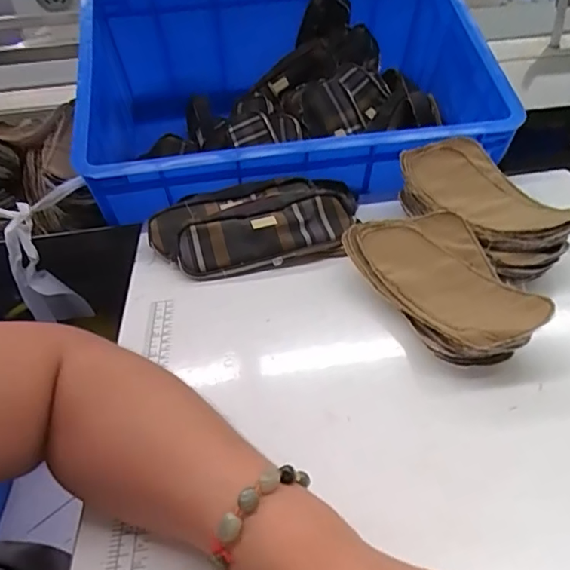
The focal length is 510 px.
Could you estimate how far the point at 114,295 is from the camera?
74.6 cm

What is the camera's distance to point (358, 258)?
479 millimetres

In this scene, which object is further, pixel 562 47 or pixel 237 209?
pixel 562 47

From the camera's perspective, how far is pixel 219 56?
35.51 inches

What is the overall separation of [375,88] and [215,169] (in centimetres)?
33.4

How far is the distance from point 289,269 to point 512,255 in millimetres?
206

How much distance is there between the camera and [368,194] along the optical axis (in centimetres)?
64.2

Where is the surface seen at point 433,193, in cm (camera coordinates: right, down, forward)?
(15.6, -9.6, 54.1)

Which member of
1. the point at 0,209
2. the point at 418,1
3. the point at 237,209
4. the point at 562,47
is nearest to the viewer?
the point at 237,209

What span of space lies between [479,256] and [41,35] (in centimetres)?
125.1

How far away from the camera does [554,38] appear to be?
36.88 inches

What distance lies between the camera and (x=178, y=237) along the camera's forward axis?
1.721 ft

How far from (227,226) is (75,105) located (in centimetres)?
34.4

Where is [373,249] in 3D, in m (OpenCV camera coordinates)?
(0.083, -0.034, 0.483)

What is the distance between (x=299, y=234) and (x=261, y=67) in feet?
1.85

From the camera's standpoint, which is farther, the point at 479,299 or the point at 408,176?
the point at 408,176

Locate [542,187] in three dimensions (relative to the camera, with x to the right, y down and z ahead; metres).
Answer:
(0.308, -0.117, 0.616)

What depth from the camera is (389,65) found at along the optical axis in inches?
33.23

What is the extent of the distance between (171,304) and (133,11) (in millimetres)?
502

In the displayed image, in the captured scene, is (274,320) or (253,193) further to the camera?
(253,193)

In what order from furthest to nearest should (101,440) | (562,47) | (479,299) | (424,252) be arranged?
(562,47) > (424,252) > (479,299) > (101,440)

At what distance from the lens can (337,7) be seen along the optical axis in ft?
2.50

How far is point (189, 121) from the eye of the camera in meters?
0.88
